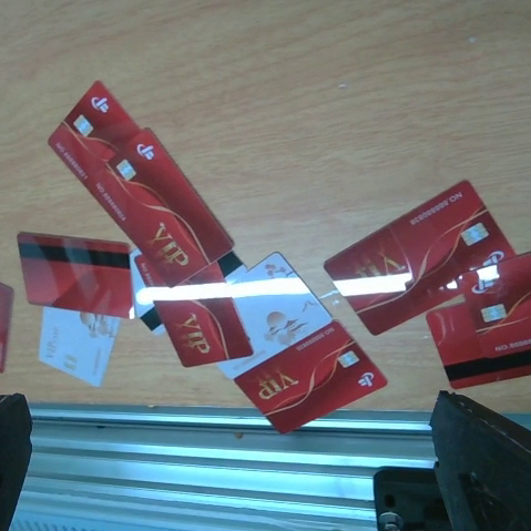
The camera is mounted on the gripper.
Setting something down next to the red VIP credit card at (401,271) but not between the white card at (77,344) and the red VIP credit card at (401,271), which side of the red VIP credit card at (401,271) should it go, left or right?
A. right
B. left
A
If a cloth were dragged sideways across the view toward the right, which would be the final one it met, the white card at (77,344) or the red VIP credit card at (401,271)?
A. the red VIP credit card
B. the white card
A
